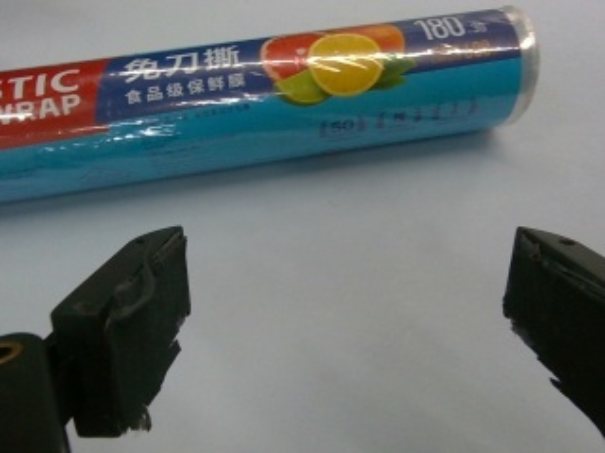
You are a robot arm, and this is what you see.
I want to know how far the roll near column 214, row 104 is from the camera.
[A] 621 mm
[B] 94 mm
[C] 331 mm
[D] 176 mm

[D]

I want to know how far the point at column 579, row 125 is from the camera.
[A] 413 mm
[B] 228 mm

[B]

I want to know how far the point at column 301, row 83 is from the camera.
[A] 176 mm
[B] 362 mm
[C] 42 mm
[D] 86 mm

[A]

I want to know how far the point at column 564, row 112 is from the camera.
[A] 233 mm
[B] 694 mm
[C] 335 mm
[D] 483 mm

[A]

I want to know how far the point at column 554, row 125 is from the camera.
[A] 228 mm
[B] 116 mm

[A]

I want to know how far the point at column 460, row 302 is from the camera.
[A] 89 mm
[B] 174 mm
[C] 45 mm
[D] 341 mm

[B]

